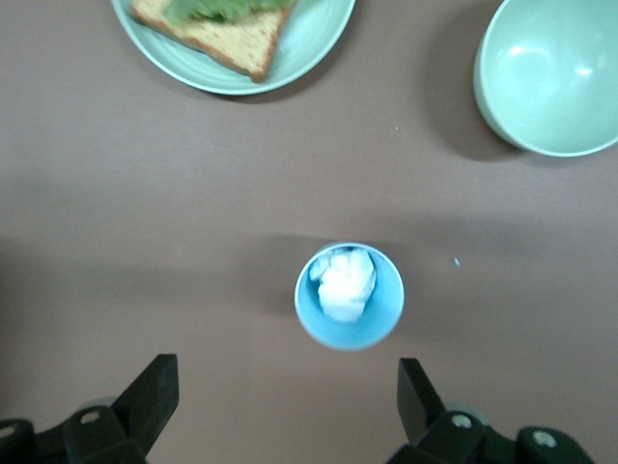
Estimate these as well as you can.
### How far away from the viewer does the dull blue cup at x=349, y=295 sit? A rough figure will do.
about 32 cm

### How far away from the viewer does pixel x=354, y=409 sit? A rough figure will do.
about 37 cm

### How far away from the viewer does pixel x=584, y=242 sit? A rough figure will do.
about 34 cm

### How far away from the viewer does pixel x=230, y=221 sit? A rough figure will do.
about 34 cm

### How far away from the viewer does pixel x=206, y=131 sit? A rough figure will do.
about 33 cm

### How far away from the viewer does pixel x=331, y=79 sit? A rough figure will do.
about 32 cm

